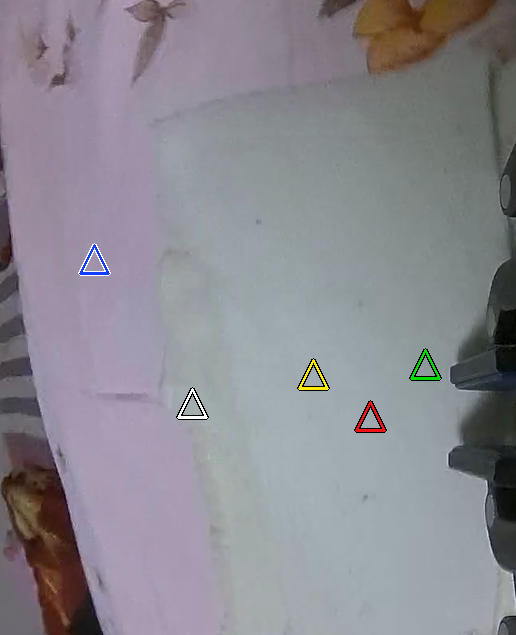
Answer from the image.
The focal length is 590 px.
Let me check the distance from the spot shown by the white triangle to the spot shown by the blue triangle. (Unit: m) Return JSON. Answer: {"estimate_m": 0.12}
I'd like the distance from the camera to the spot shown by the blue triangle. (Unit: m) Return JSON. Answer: {"estimate_m": 0.33}
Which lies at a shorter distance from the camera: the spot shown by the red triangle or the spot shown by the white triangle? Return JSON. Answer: {"estimate": "spot shown by the red triangle"}
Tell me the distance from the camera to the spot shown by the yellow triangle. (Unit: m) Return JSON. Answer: {"estimate_m": 0.20}
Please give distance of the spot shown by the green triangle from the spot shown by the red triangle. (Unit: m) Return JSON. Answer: {"estimate_m": 0.03}
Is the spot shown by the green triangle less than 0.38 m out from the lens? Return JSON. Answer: {"estimate": true}
